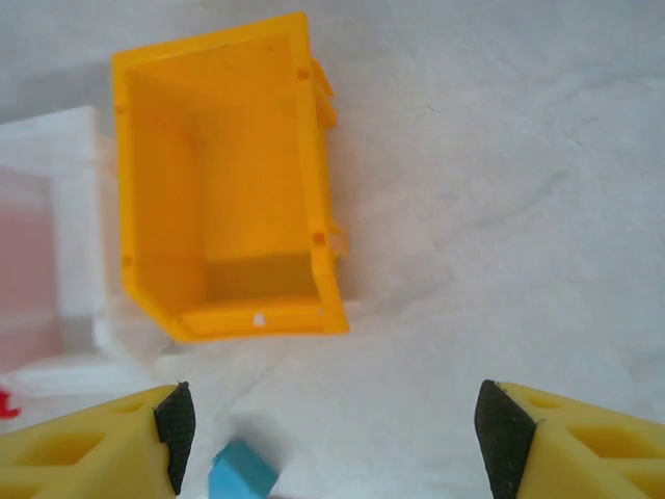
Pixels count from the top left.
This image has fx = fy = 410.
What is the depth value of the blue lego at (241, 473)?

264 millimeters

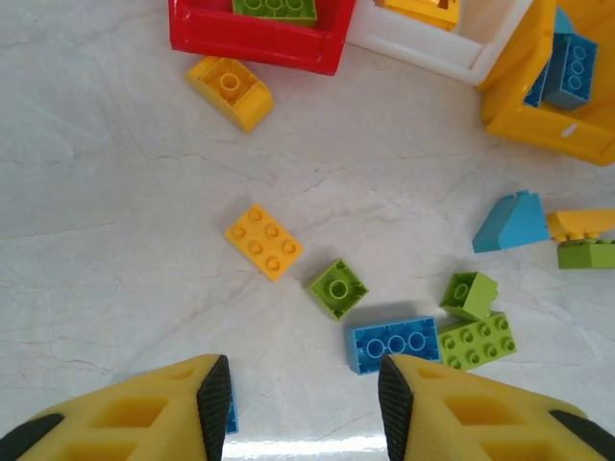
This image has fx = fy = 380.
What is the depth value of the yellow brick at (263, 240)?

261 millimeters

